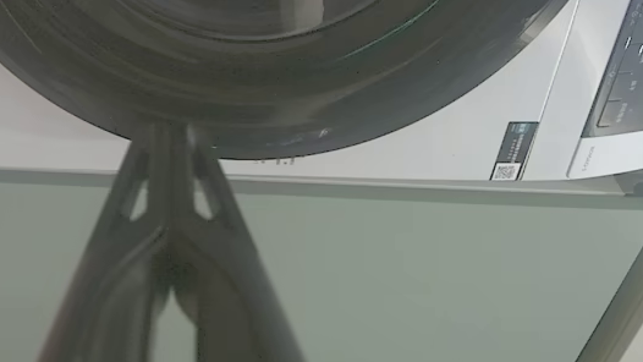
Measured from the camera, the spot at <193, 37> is 48 cm away.
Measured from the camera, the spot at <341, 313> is 76 cm away.
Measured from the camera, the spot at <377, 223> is 65 cm away.
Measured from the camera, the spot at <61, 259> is 68 cm away.
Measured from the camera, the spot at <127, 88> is 47 cm away.
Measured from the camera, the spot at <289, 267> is 70 cm away.
